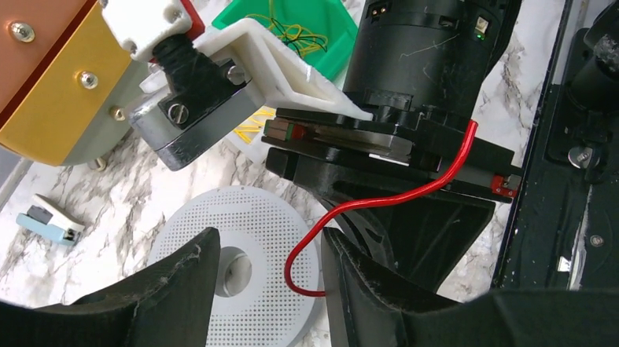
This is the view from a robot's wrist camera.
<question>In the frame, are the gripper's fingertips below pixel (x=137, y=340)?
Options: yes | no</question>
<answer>no</answer>
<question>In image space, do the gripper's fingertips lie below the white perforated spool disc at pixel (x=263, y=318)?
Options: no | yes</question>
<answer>no</answer>
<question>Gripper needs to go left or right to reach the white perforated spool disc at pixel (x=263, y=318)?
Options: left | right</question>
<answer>left</answer>
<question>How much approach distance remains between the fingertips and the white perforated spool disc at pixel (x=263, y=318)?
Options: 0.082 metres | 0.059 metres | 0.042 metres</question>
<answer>0.042 metres</answer>
